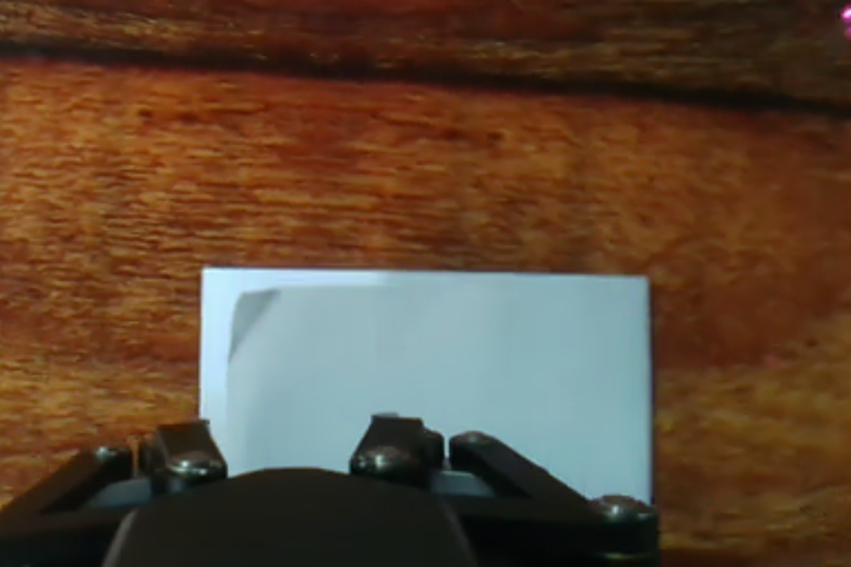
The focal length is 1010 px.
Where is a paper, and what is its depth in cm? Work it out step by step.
Pixel: (505, 356)
Edges: (202, 379), (651, 389)
Apparent size = sqrt((651 - 202)^2 + (389 - 379)^2) = 449 px
Actual size: about 15.1 cm
Depth = focal length * actual size / apparent size = 1010 * 15.1 / 449 = 34.0 cm
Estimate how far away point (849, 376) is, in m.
0.34
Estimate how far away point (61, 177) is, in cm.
34.3
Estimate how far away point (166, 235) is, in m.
0.34
